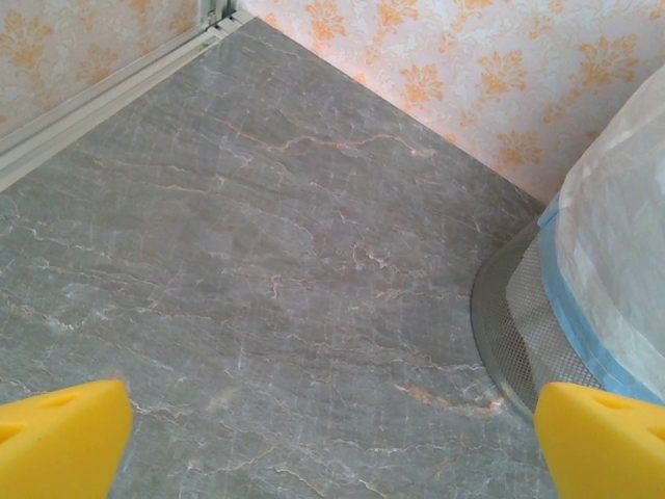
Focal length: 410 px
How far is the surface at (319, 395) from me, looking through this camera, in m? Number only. 0.325
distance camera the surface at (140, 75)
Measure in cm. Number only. 44.1
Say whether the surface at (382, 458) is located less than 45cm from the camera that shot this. Yes
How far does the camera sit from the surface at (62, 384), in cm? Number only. 27.8
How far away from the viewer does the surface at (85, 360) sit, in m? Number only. 0.289
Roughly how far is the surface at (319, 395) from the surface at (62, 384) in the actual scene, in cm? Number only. 18.3
